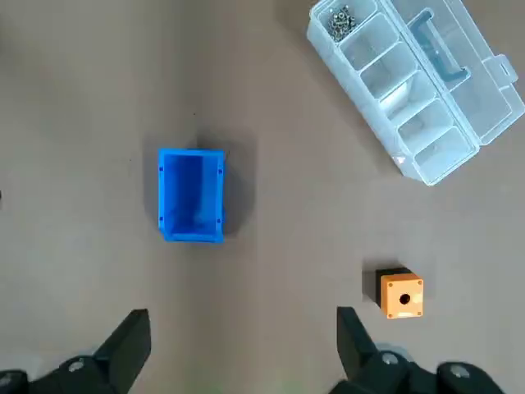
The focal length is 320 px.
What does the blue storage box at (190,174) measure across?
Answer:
4.4 inches.
